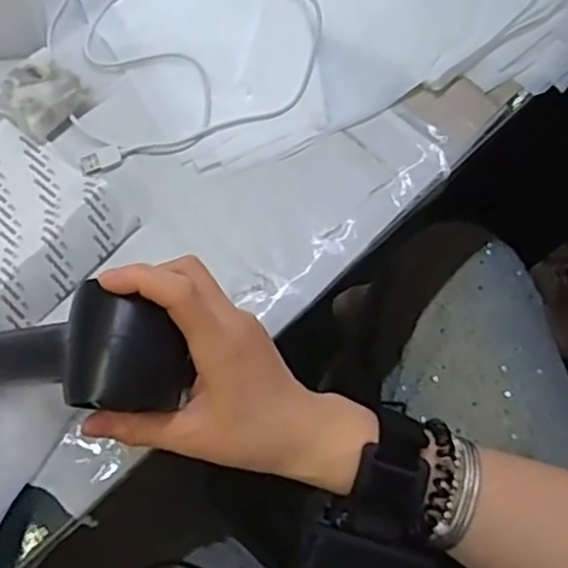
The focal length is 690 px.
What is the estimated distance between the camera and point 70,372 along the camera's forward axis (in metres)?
0.343

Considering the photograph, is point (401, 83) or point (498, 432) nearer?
point (401, 83)

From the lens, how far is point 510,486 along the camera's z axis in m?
0.395

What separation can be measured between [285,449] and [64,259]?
0.633 ft

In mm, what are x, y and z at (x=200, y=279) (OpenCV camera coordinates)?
(-45, -3, 366)

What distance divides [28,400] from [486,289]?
1.341 feet

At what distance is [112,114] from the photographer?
50.6 centimetres

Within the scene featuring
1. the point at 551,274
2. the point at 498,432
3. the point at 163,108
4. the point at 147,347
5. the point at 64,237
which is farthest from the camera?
the point at 551,274

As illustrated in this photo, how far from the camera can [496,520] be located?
1.296 ft

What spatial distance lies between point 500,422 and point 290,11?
37.3 centimetres

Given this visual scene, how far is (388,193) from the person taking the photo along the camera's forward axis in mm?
494

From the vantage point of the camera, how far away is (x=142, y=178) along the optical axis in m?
0.483

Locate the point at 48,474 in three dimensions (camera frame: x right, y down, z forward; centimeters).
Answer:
(-14.1, 11.2, 41.6)

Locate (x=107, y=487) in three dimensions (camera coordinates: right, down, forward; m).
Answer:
(-0.106, 0.120, 0.420)

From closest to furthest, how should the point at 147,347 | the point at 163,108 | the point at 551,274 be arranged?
the point at 147,347
the point at 163,108
the point at 551,274

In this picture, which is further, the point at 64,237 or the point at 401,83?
the point at 401,83

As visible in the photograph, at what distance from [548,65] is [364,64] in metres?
0.144

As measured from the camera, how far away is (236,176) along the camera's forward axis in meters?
0.494

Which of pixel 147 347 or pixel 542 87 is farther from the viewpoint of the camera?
pixel 542 87

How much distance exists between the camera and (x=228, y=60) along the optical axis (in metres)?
0.532

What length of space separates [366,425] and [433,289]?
12.42 inches

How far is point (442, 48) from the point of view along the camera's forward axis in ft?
1.753

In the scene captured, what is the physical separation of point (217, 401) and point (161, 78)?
11.21 inches
